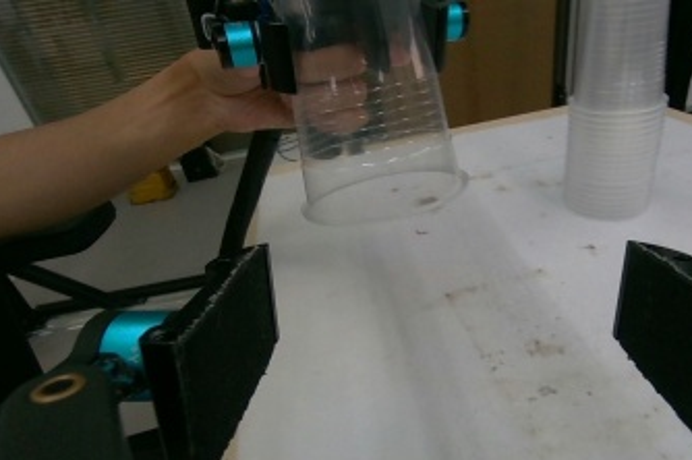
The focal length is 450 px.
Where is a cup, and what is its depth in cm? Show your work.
Position in the image: (378, 154)
Opposite edges: (294, 115), (440, 96)
Size in pixels = √((440 - 294)² + (115 - 96)²) = 147 px
Actual size ≈ 5.1 cm
Distance = focal length · actual size / size in pixels = 450 · 5.1 / 147 = 15.6 cm
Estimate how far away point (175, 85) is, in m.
0.298
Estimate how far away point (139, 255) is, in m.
1.979
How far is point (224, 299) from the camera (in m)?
0.077
